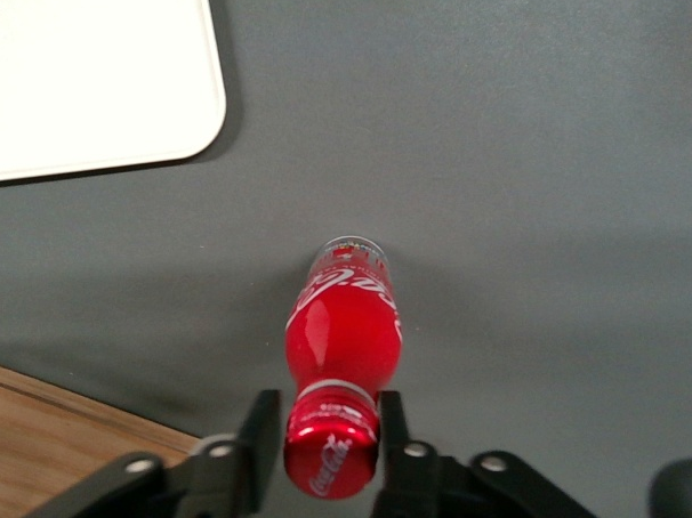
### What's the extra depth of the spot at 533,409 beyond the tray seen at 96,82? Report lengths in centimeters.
5.5 cm.

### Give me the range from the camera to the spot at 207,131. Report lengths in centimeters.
27.1 cm.

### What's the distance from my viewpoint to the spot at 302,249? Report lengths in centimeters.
29.3 cm.

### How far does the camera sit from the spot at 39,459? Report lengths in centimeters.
26.2 cm.

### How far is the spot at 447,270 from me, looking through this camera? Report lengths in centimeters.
29.6 cm.

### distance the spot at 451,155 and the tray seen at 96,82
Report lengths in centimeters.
22.1 cm.

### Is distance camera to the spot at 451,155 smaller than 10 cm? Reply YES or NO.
NO.

